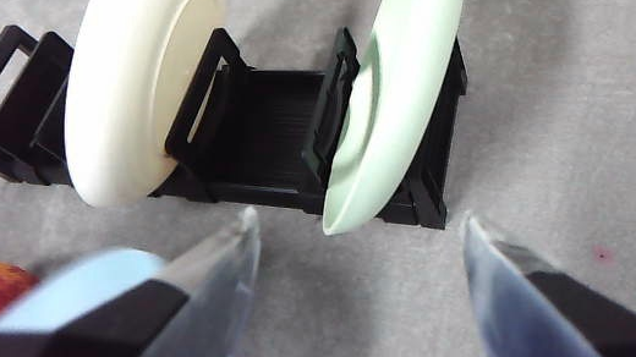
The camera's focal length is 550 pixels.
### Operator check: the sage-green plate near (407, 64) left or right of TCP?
Pretty sure it's right.

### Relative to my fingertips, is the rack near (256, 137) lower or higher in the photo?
The rack near (256, 137) is higher in the photo.

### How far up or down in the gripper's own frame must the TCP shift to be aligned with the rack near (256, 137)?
The gripper should go 9.7 cm down.

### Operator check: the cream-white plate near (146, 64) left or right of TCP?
Pretty sure it's left.

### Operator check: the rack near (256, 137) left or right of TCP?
Pretty sure it's left.

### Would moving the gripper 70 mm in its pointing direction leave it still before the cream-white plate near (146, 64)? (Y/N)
Y

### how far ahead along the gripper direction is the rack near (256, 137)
Around 28.7 cm forward.

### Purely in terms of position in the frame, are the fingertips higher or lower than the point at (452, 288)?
In the frame, the fingertips appear higher than the point at (452, 288).

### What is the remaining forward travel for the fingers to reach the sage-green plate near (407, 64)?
Approx. 10.4 cm.

